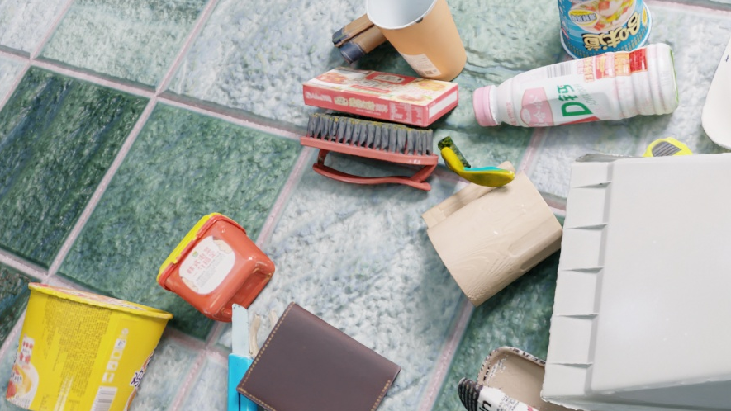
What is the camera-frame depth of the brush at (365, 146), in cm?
78.9
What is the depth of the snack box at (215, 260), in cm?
76.9
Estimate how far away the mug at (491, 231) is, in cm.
70.6
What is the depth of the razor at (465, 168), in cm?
71.2
